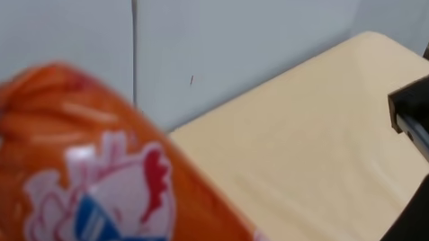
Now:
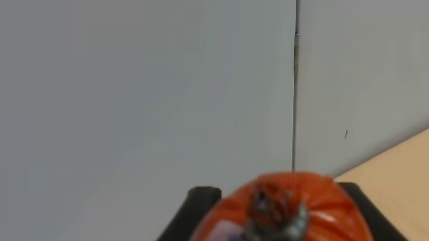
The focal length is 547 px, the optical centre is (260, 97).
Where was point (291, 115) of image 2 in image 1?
[131, 57]
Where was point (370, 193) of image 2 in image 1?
[215, 139]
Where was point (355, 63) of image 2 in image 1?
[200, 5]
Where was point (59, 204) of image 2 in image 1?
out of view
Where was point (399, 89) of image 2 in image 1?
[246, 36]
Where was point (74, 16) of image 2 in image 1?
out of view
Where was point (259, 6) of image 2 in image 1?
out of view
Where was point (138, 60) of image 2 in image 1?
out of view
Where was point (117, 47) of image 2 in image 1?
out of view
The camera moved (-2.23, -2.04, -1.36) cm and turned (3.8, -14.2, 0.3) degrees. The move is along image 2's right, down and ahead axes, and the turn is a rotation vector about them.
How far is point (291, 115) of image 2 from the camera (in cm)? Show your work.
In image 1: (131, 57)
Lens distortion: small
With the camera's turn undone = (131, 57) rotated by (-3.8, 14.2, -0.3) degrees = (269, 94)
Shift in x = 269 − 291 = -22 px
Pixels from centre = 269 − 260 = 9 px
Depth = (focal length × move right − pixels from centre × move ahead) / shift = (547 × (-2.23) − 9 × (-1.36)) / (-22) = (-1219.81 − (-12.24)) / (-22) = -1207.57 / (-22) = 54.9 cm
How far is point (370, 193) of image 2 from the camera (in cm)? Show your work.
In image 1: (215, 139)
Lens distortion: small
With the camera's turn undone = (215, 139) rotated by (-3.8, 14.2, -0.3) degrees = (352, 176)
Shift in x = 352 − 370 = -18 px
Pixels from centre = 352 − 260 = 92 px
Depth = (focal length × move right − pixels from centre × move ahead) / shift = (547 × (-2.23) − 92 × (-1.36)) / (-18) = (-1219.81 − (-125.12)) / (-18) = -1094.69 / (-18) = 60.8 cm
